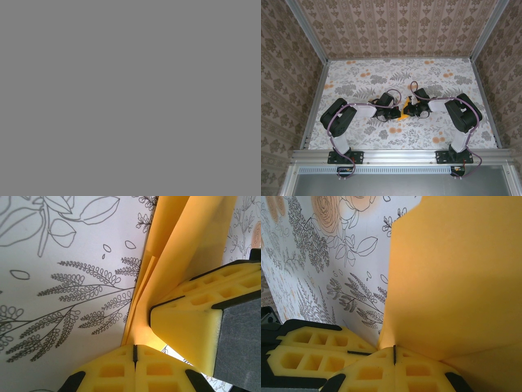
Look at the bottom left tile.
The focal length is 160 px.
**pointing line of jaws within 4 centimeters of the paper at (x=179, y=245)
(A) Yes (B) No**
(B) No

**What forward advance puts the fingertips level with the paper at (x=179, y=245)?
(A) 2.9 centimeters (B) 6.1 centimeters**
(A) 2.9 centimeters

